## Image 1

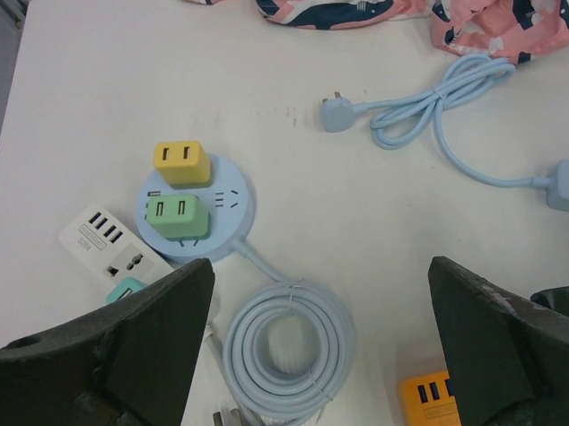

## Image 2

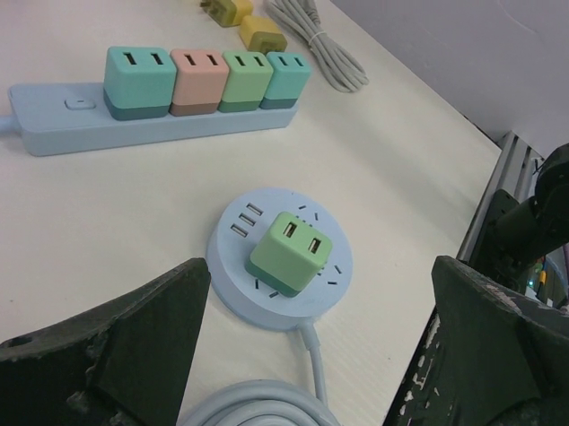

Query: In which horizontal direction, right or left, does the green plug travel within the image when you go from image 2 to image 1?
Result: left
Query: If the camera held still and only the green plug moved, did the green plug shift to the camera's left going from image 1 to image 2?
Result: no
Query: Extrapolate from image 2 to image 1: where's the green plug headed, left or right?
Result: left
